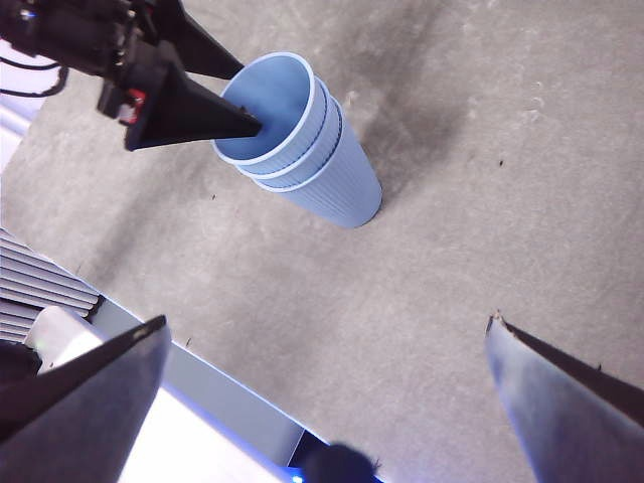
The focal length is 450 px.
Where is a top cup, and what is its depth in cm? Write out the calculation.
Position in the image: (276, 88)
Edges: (260, 173), (283, 52)
Size in the image = √((283 - 260)² + (173 - 52)²) = 123 px
Actual size ≈ 8.2 cm
Distance from the camera = focal length × actual size / size in the image = 450 × 8.2 / 123 = 30.0 cm
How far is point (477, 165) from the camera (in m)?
0.372
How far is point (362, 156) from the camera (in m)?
0.344
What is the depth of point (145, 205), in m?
0.557
